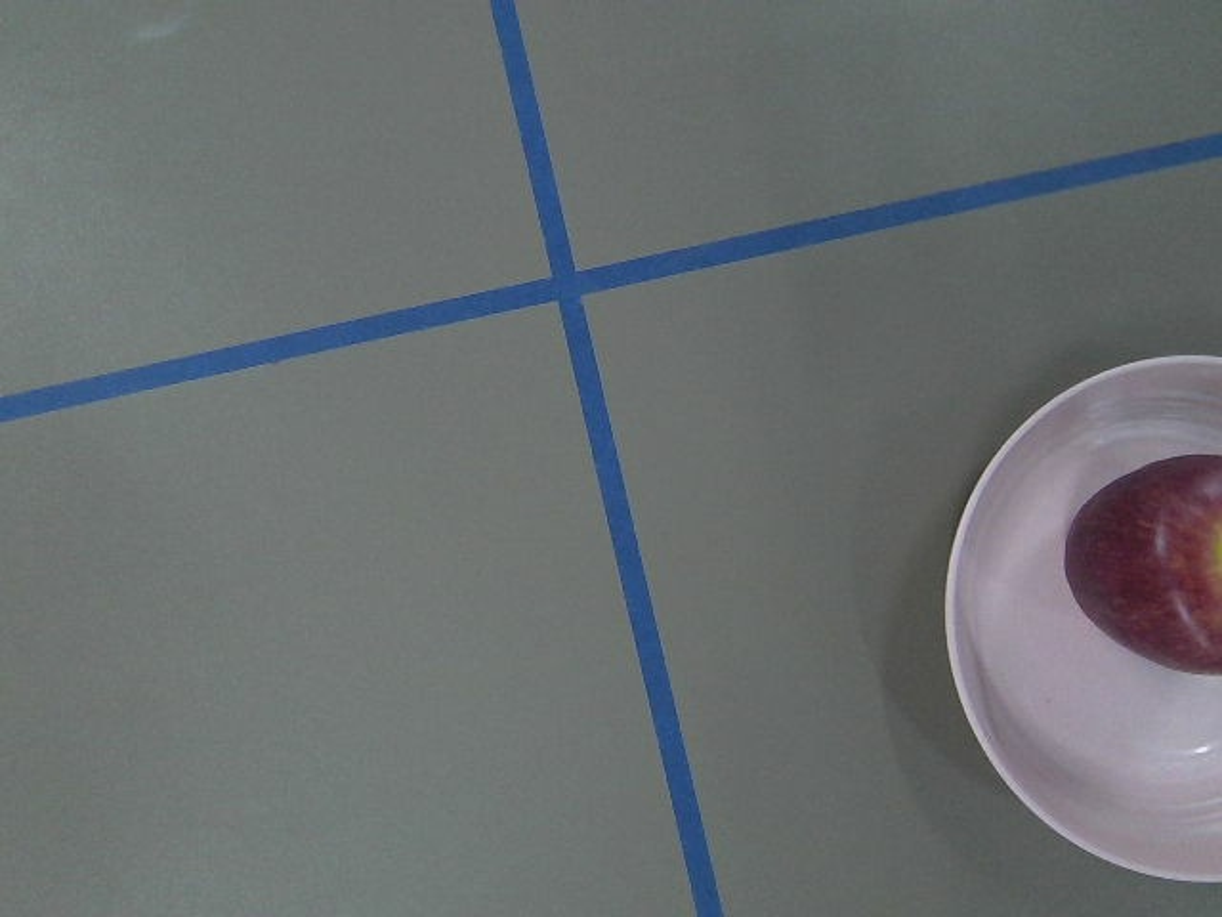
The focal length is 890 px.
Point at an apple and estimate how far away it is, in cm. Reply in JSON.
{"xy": [1142, 543], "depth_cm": 30.2}
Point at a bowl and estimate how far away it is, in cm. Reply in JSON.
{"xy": [1104, 736], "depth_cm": 35.3}
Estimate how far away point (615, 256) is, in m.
0.365
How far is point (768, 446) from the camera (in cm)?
36.3
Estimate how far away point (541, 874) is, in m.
0.352
